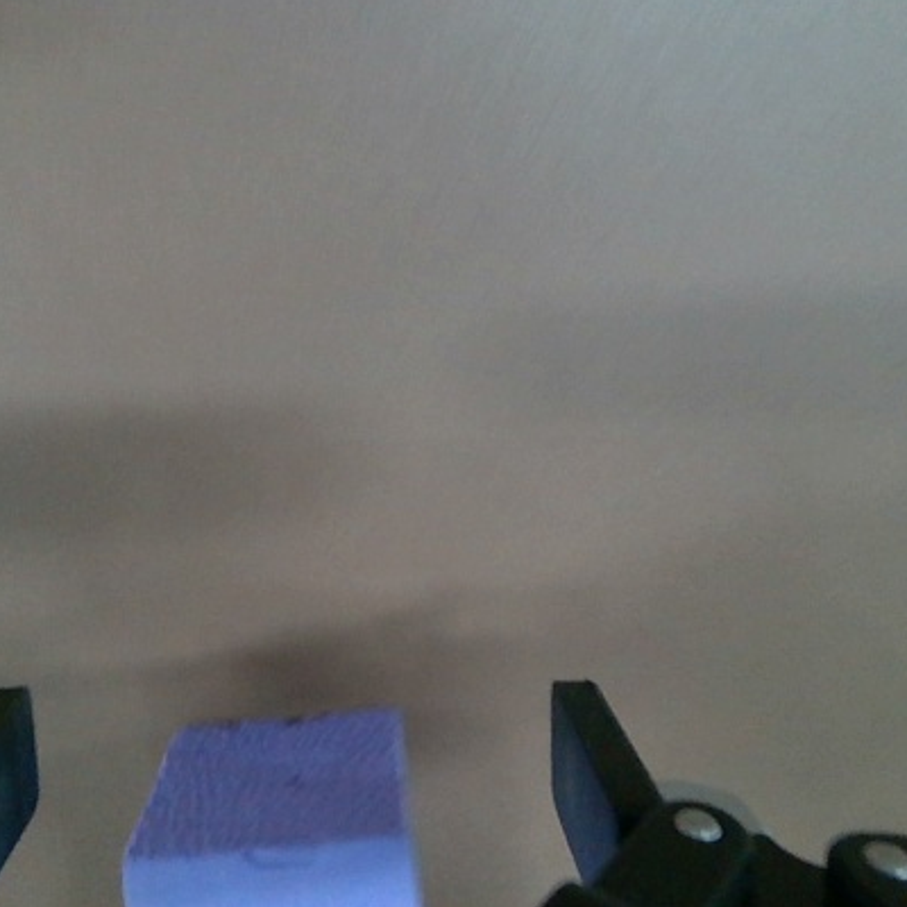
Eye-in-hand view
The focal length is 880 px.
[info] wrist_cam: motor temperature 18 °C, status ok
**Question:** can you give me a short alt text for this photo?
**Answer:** gripper reaching for a block on a plain surface

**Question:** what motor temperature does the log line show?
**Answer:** 18 °C

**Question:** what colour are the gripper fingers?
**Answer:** black

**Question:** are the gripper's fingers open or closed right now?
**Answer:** the fingers are open, spread apart on either side of the block.

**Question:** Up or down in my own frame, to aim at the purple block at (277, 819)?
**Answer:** down

